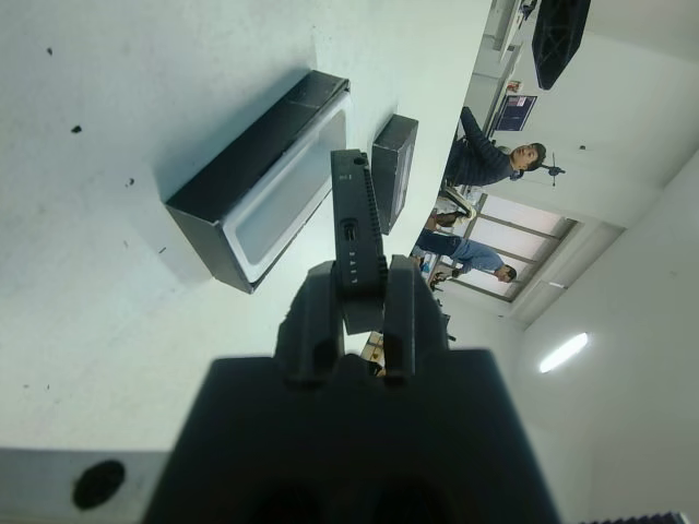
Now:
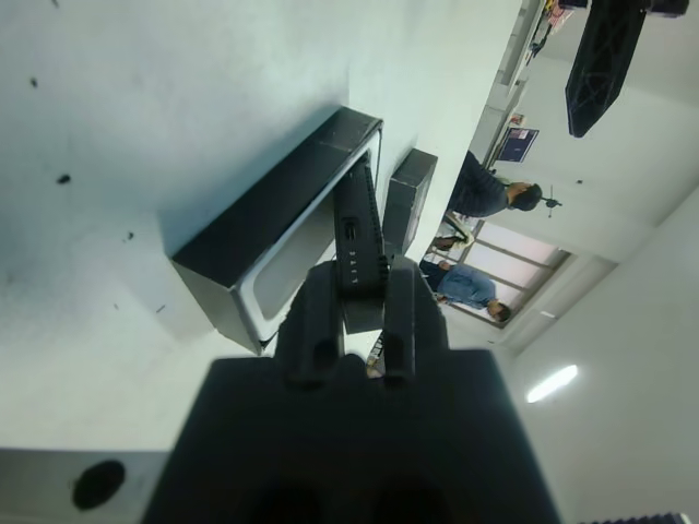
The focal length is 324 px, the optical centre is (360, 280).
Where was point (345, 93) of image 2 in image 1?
[313, 56]
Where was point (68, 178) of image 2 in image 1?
[79, 129]
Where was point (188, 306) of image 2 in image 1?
[186, 250]
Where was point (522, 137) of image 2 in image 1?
[520, 104]
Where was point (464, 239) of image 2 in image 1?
[467, 214]
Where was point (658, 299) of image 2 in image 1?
[666, 262]
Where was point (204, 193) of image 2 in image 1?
[190, 147]
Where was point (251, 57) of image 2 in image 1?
[219, 24]
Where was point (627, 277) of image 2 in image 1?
[635, 242]
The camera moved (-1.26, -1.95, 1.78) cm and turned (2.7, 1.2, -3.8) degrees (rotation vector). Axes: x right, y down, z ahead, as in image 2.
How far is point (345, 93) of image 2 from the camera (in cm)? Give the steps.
Match in image 1: (313, 56)
Lens distortion: small
Without the rotation = (313, 56) rotated by (-2.7, -1.2, 3.8) degrees = (322, 75)
Parallax in x = 322 − 345 = -23 px
Pixels from centre = 322 − 360 = -38 px
Depth = (focal length × move right − pixels from centre × move ahead) ÷ parallax = (324 × (-1.26) − (-38) × 1.78) ÷ (-23) = (-408.24 − (-67.64)) ÷ (-23) = -340.6 ÷ (-23) = 14.8 cm
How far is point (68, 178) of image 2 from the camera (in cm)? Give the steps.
Match in image 1: (79, 129)
Lens distortion: small
Without the rotation = (79, 129) rotated by (-2.7, -1.2, 3.8) degrees = (83, 126)
Parallax in y = 126 − 178 = -52 px
Pixels from centre = 126 − 280 = -154 px
Depth = (focal length × move down − pixels from centre × move ahead) ÷ parallax = (324 × (-1.95) − (-154) × 1.78) ÷ (-52) = (-631.8 − (-274.12)) ÷ (-52) = -357.68 ÷ (-52) = 6.9 cm
